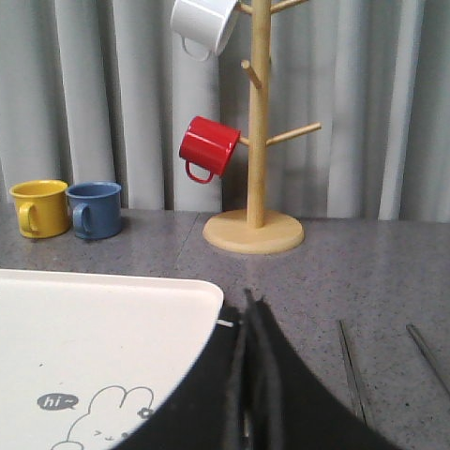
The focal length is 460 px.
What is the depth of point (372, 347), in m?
0.432
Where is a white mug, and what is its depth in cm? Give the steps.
Location: (202, 24)
Edge pixels: (172, 30), (232, 30)
Size in pixels = 232 - 172 = 60 px
Real size ≈ 7.4 cm
Depth = focal length × real size / size in pixels = 460 × 7.4 / 60 = 56.7 cm
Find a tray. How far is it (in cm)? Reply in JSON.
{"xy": [54, 348], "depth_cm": 42.0}
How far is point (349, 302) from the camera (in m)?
0.505
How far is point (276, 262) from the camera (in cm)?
59.3
